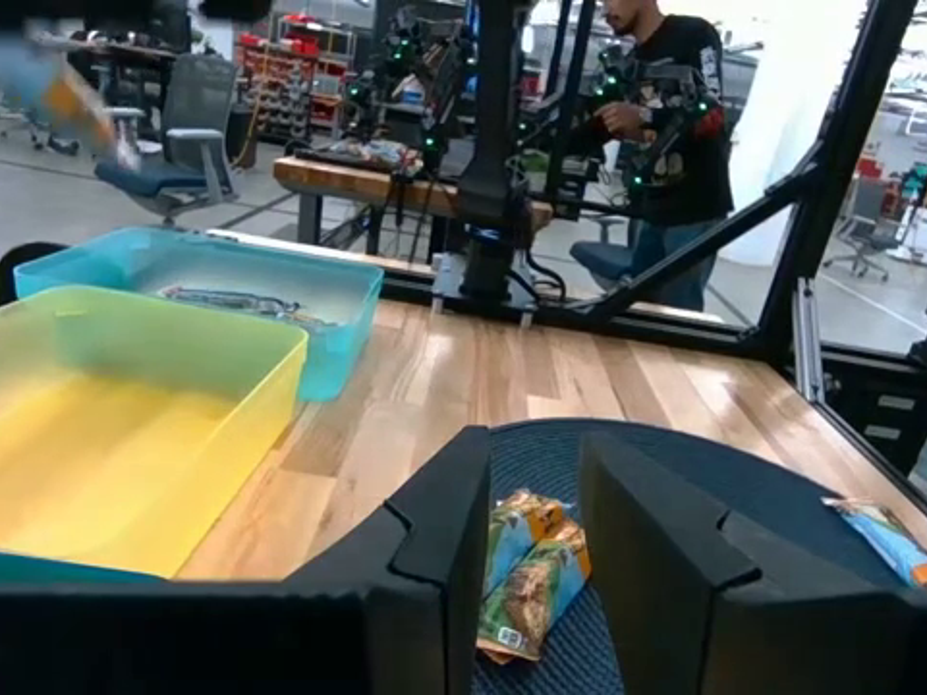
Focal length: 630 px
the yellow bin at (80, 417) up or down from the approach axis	down
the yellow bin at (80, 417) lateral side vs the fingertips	left
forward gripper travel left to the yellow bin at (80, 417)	29.2cm
